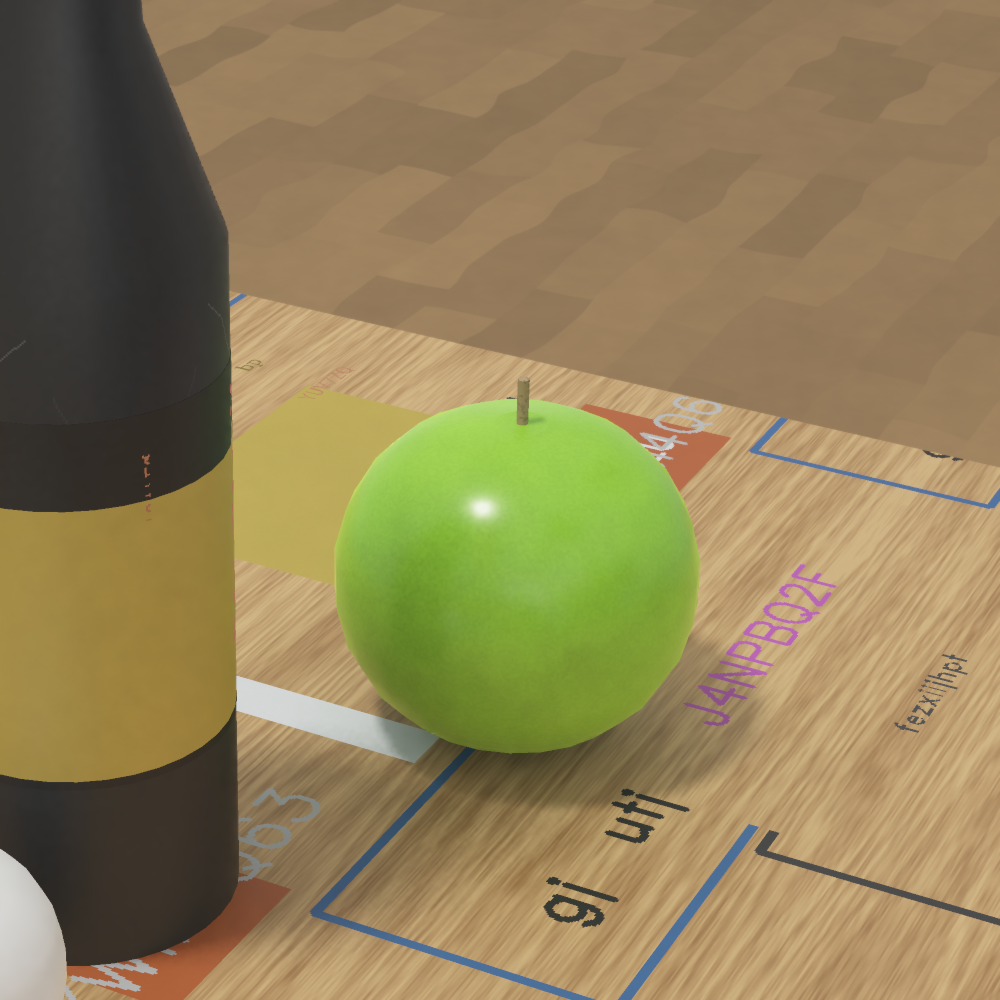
Out of the point at (x=54, y=813) and the point at (x=225, y=198), which one is the farther away?
Answer:
The point at (x=225, y=198).
Could you check if the point at (x=226, y=652) is closer to the camera than 0.3 meters?
Answer:
Nope.
need distance the point at (x=951, y=58) to the point at (x=54, y=813)
Use m.
Answer:
2.570 meters.
